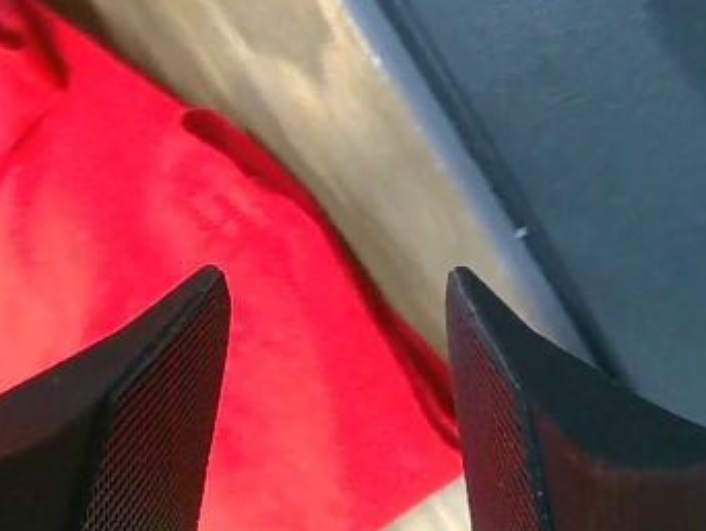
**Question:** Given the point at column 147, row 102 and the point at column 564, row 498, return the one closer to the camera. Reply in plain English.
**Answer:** The point at column 147, row 102 and the point at column 564, row 498 differ in depth, and the closer of them is the point at column 564, row 498.

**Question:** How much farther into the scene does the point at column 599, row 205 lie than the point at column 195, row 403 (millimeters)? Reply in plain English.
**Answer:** From the viewpoint, the point at column 599, row 205 is farther than the point at column 195, row 403 by approximately 34 mm.

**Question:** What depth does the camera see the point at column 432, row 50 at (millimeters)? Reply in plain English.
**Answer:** Seen from the camera, the point at column 432, row 50 lies at a depth of 169 mm.

